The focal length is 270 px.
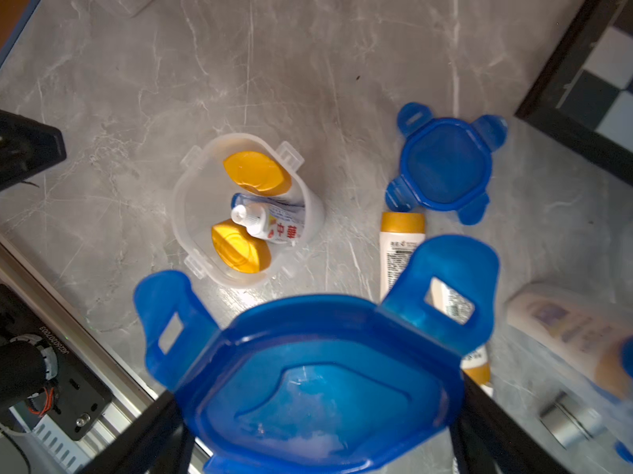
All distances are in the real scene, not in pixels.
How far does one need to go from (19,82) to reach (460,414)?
1.681 feet

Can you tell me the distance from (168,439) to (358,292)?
224mm

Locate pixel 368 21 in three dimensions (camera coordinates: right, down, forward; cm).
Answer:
(5.3, -20.5, 26.5)

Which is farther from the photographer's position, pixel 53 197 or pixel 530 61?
pixel 53 197

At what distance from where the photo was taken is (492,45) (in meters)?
0.252

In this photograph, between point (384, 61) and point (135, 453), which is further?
point (384, 61)

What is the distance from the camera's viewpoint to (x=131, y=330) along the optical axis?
32.1 cm

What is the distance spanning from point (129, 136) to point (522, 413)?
19.91 inches

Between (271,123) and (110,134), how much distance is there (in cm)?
19.0

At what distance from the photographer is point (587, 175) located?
0.249 meters

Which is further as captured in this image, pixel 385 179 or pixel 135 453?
pixel 385 179

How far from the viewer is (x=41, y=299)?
1.099 ft

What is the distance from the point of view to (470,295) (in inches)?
3.12

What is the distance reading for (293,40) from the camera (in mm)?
275

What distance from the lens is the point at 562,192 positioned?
0.829 ft

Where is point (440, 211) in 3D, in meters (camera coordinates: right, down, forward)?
(0.127, -0.024, 0.268)

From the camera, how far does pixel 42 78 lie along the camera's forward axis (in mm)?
315

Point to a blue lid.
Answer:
(321, 362)

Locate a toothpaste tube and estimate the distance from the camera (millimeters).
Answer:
(275, 224), 178 millimeters
